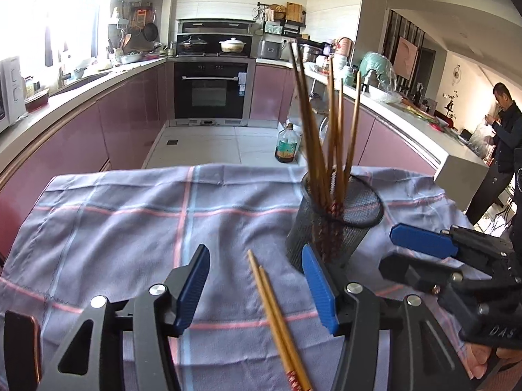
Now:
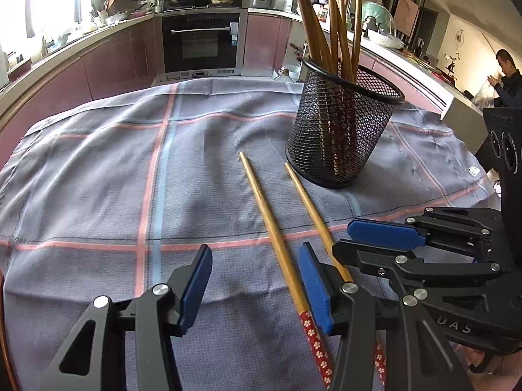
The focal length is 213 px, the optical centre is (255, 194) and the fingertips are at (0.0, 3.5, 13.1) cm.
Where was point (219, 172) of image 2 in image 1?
[231, 268]
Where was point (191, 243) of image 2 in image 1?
[210, 323]
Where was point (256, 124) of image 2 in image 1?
[261, 221]
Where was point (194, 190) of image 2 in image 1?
[213, 284]
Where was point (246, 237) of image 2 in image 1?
[250, 320]
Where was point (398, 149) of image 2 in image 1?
[385, 231]
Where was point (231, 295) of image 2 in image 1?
[238, 360]
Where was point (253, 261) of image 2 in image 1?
[255, 338]
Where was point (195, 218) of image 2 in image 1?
[214, 306]
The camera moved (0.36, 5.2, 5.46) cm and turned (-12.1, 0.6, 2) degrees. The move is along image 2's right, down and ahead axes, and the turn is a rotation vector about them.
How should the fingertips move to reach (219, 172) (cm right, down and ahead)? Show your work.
Match in image 1: (231, 268)
Lens distortion: too large to triangulate
Depth by eye: about 17.8 cm
Right of the camera = (x - centre x) * depth / focal length = (219 - 255) * 17.8 / 213 = -3.0 cm
Down from the camera = (y - centre y) * depth / focal length = (172 - 194) * 17.8 / 213 = -1.8 cm
Offset = (right, down, depth) - fingertips = (-3.0, -1.8, 17.8) - (0.0, 3.5, 13.1) = (-3.0, -5.3, 4.7) cm
Between the fingers? no
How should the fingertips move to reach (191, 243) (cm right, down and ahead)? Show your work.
Match in image 1: (210, 323)
Lens distortion: too large to triangulate
Depth by eye: about 13.6 cm
Right of the camera: about -4.3 cm
Down from the camera: about 3.3 cm
Offset = (right, down, depth) - fingertips = (-4.3, 3.3, 13.6) - (0.0, 3.5, 13.1) = (-4.3, -0.2, 0.5) cm
Between the fingers? maybe
